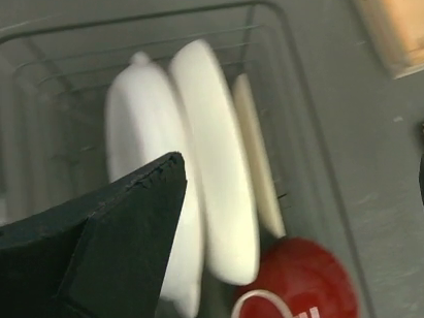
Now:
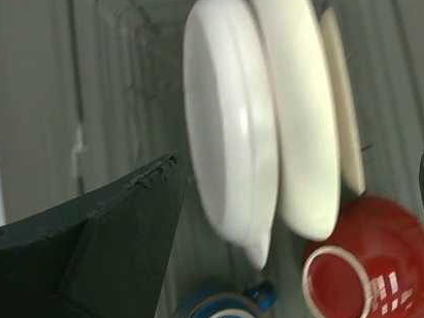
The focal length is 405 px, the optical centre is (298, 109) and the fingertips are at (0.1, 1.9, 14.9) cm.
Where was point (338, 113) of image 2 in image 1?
[253, 167]
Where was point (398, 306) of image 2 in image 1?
out of view
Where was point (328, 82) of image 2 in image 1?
[242, 143]
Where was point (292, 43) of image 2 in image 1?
[209, 112]
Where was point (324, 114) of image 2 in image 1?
[239, 172]
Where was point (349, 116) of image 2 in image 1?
[264, 169]
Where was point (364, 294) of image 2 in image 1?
out of view
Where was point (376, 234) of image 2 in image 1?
[297, 274]
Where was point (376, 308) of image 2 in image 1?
out of view
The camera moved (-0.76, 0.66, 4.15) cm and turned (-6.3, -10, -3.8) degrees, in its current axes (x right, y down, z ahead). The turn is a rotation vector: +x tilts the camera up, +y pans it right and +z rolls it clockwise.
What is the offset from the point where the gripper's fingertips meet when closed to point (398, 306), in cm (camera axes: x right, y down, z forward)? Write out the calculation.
Match in image 1: out of view, so can't triangulate
Depth by eye ~ 29.0 cm
Right of the camera ~ 7.3 cm
Down from the camera ~ 14.3 cm
From the fingertips = (right, down, depth) - fingertips = (7.3, 14.3, 29.0) - (0.1, 1.9, 14.9) = (7.2, 12.4, 14.1) cm
Would closing now pinch that exact spot? no
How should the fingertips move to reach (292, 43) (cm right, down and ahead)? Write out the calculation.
Match in image 1: (209, 112)
Lens distortion: small
Corrected for the turn = (209, 112) rotated by (6.3, 10, 3.8) degrees = (282, 64)
Disparity in y = 64 - 43 = 21 px
Pixels from centre = 64 - 109 = -45 px
Depth = (focal length * move down - pixels from centre * move ahead) / disparity = (405 * 0.66 - (-45) * 4.15) / 21 = (267.3 - (-186.75)) / 21 = 454.05 / 21 = 21.6 cm
Right of the camera = (x - centre x) * depth / focal length = (292 - 298) * 21.6 / 405 = -0.3 cm
Down from the camera = (y - centre y) * depth / focal length = (43 - 109) * 21.6 / 405 = -3.5 cm
From the fingertips = (right, down, depth) - fingertips = (-0.3, -3.5, 21.6) - (0.1, 1.9, 14.9) = (-0.4, -5.4, 6.7) cm
Would closing now pinch that exact spot? no
